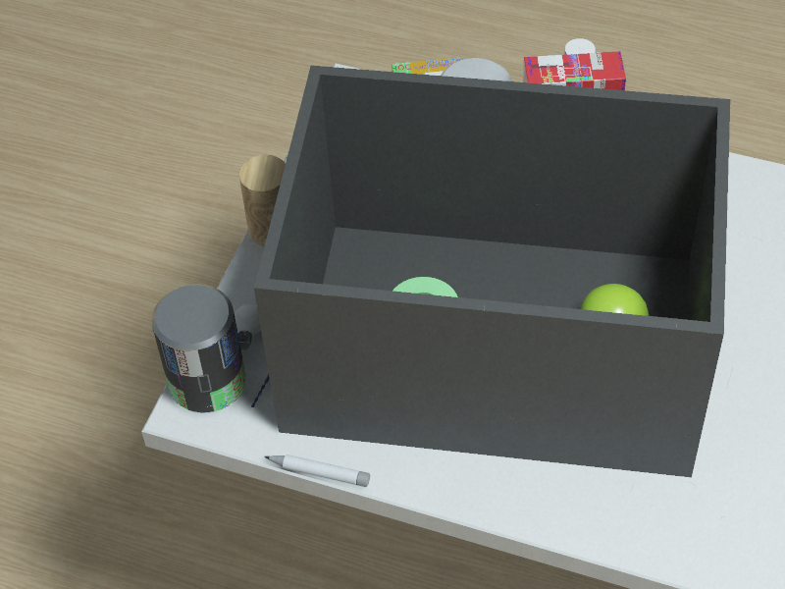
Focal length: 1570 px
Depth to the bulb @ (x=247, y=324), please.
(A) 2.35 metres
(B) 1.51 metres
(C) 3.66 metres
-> (B) 1.51 metres
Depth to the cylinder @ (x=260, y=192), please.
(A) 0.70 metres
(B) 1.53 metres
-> (B) 1.53 metres
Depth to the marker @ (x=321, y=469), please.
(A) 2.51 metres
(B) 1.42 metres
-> (B) 1.42 metres
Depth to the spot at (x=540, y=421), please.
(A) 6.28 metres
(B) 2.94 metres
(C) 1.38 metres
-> (C) 1.38 metres
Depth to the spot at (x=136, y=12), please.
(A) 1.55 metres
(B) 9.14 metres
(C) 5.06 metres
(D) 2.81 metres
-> (D) 2.81 metres
